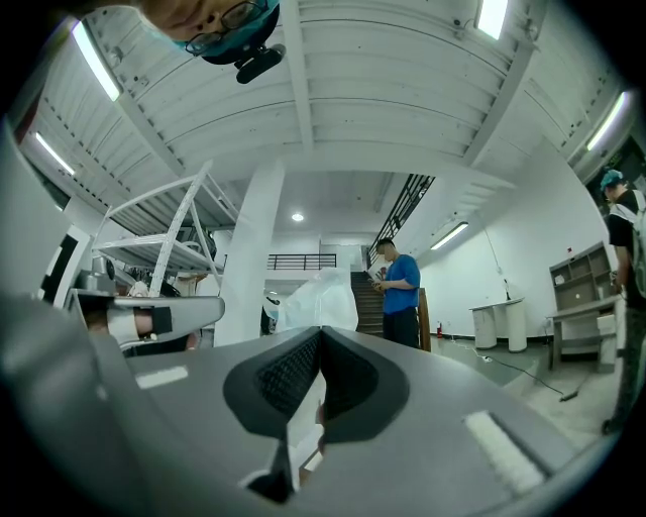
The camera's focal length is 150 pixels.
### Could you estimate how far the point at (247, 218) is from the camera? Give it in metres. A rough figure will do.
about 1.1 meters

### The point at (289, 245) is how far from the camera? Give it in metres. A rough figure will do.
about 7.2 meters

### What's the range from the camera to the point at (460, 254)? Give it in metres. A rough figure will do.
about 2.7 meters

### Looking at this photo, what's the depth of the point at (220, 217)? Give it in metres. A rough figure will do.
about 1.1 meters

